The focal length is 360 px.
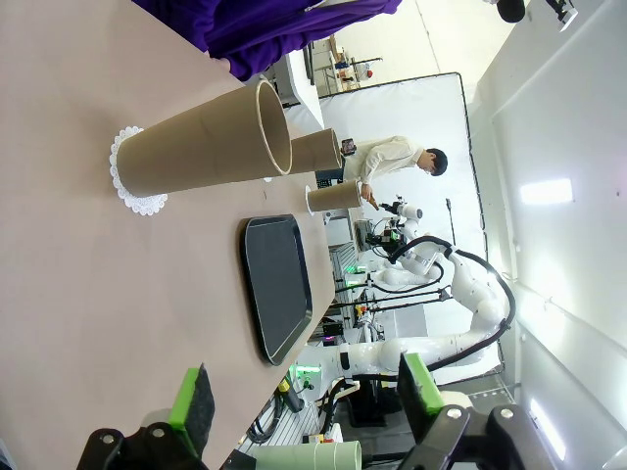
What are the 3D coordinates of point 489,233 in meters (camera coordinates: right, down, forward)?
(2.126, -0.104, 3.794)

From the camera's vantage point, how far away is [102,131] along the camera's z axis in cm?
28.6

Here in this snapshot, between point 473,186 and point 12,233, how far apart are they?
390.0 cm

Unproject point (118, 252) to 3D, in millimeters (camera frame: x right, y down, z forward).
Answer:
(-174, 9, 295)

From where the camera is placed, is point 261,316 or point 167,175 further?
point 261,316

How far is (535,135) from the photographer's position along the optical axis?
2.632 m

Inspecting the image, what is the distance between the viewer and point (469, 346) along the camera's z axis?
103.7cm

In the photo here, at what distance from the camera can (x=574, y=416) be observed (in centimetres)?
215.5

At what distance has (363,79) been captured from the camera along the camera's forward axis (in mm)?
4672

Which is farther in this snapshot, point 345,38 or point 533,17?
point 345,38

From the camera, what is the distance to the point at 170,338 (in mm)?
352

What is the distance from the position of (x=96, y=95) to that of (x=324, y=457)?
2.566 ft

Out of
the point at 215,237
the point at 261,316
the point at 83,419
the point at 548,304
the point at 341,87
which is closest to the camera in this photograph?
the point at 83,419

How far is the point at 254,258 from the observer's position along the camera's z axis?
60.3 cm

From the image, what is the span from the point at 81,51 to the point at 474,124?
14.616 feet

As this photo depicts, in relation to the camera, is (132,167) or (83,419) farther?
(132,167)

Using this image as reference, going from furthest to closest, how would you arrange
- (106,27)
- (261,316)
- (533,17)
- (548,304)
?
(548,304), (533,17), (261,316), (106,27)

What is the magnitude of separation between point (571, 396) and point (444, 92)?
3256 mm

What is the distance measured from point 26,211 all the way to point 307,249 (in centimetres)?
81.4

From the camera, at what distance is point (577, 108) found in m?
1.846

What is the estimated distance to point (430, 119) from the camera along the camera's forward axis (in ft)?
11.265

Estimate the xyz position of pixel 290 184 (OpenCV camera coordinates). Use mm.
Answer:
(-45, -152, 922)

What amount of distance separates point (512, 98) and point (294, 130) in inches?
118.54
